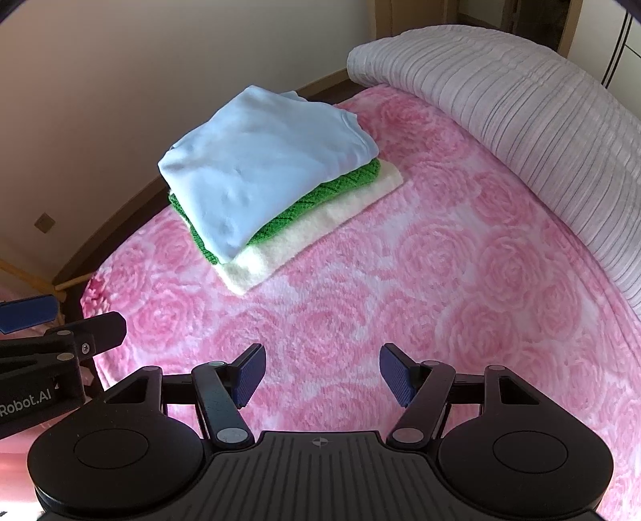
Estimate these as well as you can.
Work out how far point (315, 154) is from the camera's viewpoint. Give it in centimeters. 38.8 centimeters.
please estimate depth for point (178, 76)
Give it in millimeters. 1112 millimeters.
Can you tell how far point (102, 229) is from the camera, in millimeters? 1381 millimeters.
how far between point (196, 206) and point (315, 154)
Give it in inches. 6.9 inches.
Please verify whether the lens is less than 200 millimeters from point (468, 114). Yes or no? No.
